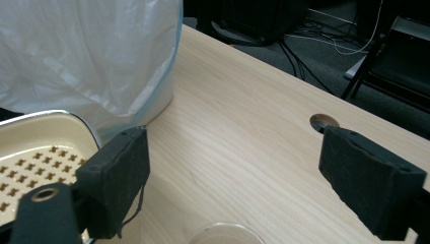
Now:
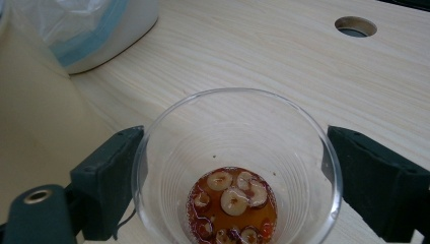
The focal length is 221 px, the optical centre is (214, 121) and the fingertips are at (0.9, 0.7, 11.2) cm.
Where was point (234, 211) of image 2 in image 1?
out of view
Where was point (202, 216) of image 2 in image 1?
out of view
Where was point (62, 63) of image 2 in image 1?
[100, 139]
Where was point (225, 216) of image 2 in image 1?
out of view
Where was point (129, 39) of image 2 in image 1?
[150, 117]
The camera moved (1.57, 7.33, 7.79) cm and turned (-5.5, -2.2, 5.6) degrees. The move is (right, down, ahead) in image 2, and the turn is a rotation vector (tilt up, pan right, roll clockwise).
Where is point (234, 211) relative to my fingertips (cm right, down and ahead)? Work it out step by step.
In image 1: out of view, so can't triangulate
Depth by eye: about 12.7 cm
Right of the camera = (x - centre x) * depth / focal length = (234 - 214) * 12.7 / 221 = 1.1 cm
Down from the camera = (y - centre y) * depth / focal length = (211 - 121) * 12.7 / 221 = 5.2 cm
Offset = (right, down, depth) - fingertips = (1.1, 5.2, 12.7) - (0.9, 0.7, 11.2) = (0.2, 4.5, 1.5) cm
Would the fingertips close on that exact spot? no
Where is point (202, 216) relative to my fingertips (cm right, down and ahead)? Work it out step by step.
In image 1: out of view, so can't triangulate
Depth by eye: about 11.6 cm
Right of the camera = (x - centre x) * depth / focal length = (202 - 214) * 11.6 / 221 = -0.6 cm
Down from the camera = (y - centre y) * depth / focal length = (216 - 121) * 11.6 / 221 = 5.0 cm
Offset = (right, down, depth) - fingertips = (-0.6, 5.0, 11.6) - (0.9, 0.7, 11.2) = (-1.5, 4.3, 0.4) cm
Would the fingertips close on that exact spot? no
